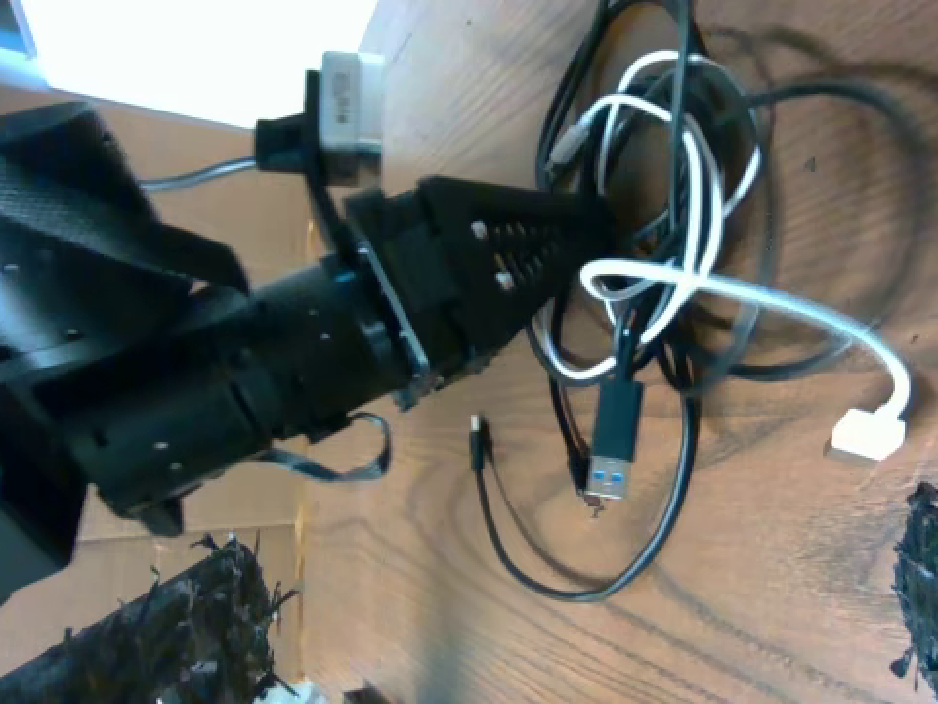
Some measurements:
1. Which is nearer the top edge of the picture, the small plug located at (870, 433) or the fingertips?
The small plug located at (870, 433).
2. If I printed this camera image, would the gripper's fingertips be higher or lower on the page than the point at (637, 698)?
Higher.
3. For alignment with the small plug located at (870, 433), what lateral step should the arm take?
8.2 centimetres to the right.
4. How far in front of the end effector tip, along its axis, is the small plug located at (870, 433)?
7.3 centimetres.
